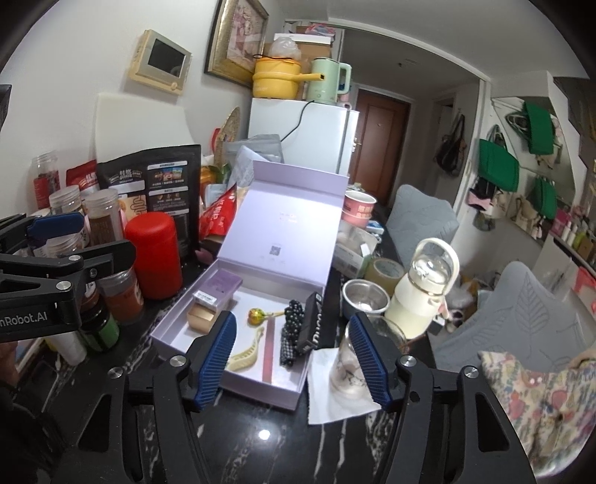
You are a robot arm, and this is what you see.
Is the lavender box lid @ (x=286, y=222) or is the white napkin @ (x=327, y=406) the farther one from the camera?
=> The lavender box lid lies farther out.
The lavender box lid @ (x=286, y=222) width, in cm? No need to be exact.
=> Around 22 cm, I'd say.
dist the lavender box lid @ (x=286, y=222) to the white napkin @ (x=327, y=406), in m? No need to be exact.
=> Around 0.35 m, point to point.
